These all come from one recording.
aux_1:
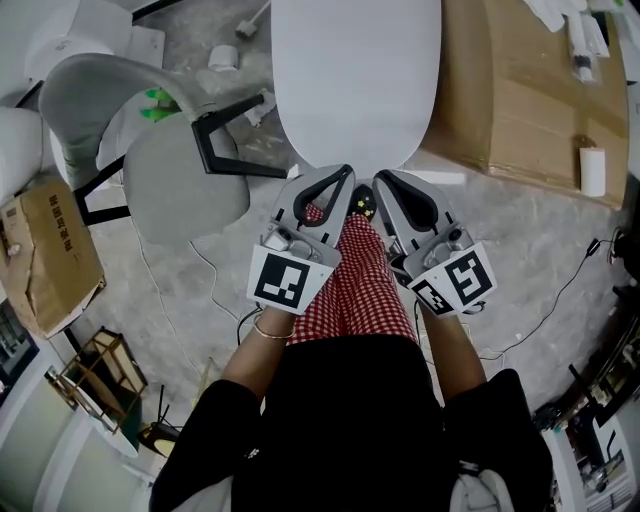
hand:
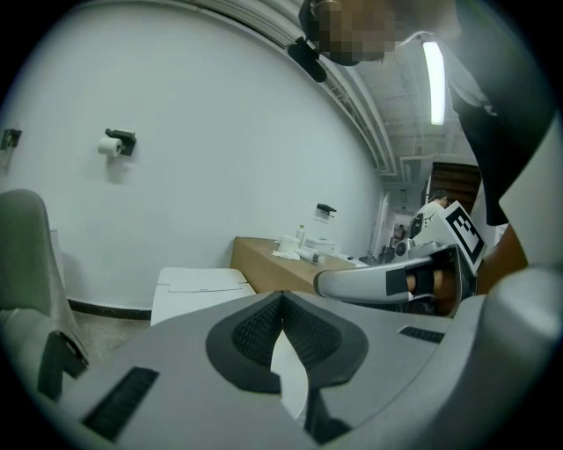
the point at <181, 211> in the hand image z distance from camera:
66.0 centimeters
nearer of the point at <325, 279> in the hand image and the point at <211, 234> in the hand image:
The point at <325, 279> in the hand image
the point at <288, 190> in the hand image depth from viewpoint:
111.4 centimeters
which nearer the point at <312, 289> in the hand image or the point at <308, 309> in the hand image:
The point at <308, 309> in the hand image
